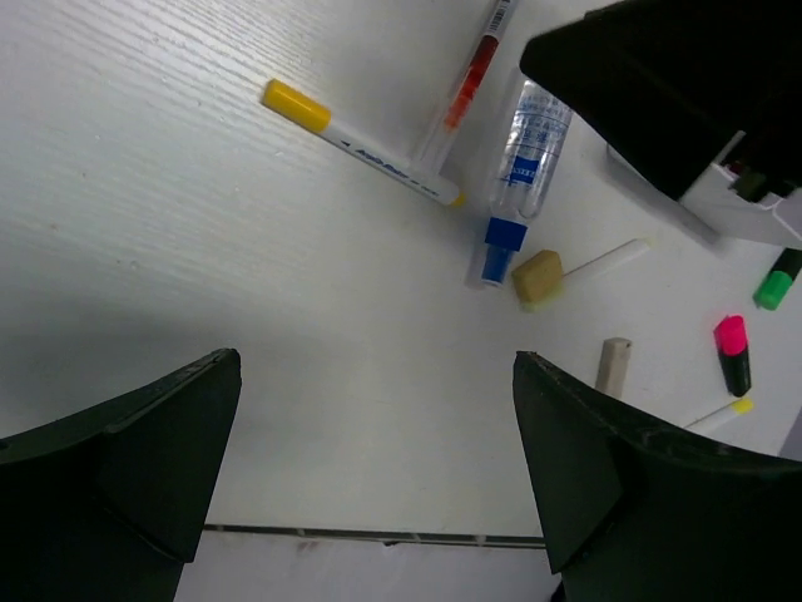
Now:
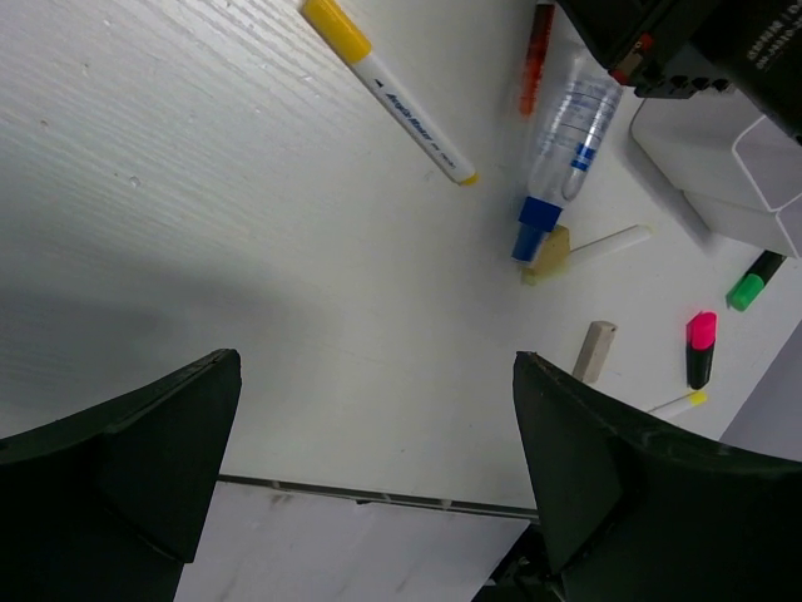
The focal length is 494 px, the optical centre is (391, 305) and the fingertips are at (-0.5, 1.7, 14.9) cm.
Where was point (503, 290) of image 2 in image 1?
[501, 318]
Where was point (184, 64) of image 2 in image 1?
[168, 160]
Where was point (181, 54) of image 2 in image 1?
[164, 152]
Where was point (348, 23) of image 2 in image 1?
[307, 102]
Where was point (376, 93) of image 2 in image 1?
[347, 150]
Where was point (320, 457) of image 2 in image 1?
[340, 501]
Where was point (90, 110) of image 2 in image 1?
[91, 211]
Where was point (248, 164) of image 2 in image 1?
[235, 237]
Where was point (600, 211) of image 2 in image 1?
[590, 230]
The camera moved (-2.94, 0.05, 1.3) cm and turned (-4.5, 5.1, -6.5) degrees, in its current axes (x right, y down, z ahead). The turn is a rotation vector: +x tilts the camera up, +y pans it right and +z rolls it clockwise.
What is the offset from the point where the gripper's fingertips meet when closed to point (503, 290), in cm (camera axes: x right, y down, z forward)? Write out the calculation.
In image 1: (501, 318)
Lens distortion: small
With the camera's turn undone = (501, 318) rotated by (4.5, -5.1, 6.5) degrees = (456, 289)
Shift in x = 456 - 503 = -47 px
Pixels from centre = 456 - 391 = 65 px
Depth = (focal length * move right - pixels from centre * move ahead) / shift = (494 * (-2.94) - 65 * 1.3) / (-47) = (-1452.36 - 84.5) / (-47) = -1536.86 / (-47) = 32.7 cm
Right of the camera = (x - centre x) * depth / focal length = (503 - 391) * 32.7 / 494 = 7.4 cm
Down from the camera = (y - centre y) * depth / focal length = (290 - 305) * 32.7 / 494 = -1.0 cm
From the fingertips = (right, down, depth) - fingertips = (7.4, -1.0, 32.7) - (-0.5, 1.7, 14.9) = (7.9, -2.7, 17.8) cm
Between the fingers? no
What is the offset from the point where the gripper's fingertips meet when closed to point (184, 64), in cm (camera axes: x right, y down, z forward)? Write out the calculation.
In image 1: (168, 160)
Lens distortion: small
With the camera's turn undone = (168, 160) rotated by (4.5, -5.1, 6.5) degrees = (127, 80)
Shift in x = 127 - 184 = -57 px
Pixels from centre = 127 - 391 = -264 px
Depth = (focal length * move right - pixels from centre * move ahead) / shift = (494 * (-2.94) - (-264) * 1.3) / (-57) = (-1452.36 - (-343.2)) / (-57) = -1109.16 / (-57) = 19.5 cm
Right of the camera ~ -8.3 cm
Down from the camera ~ -9.6 cm
From the fingertips = (right, down, depth) - fingertips = (-8.3, -9.6, 19.5) - (-0.5, 1.7, 14.9) = (-7.8, -11.3, 4.6) cm
Between the fingers? no
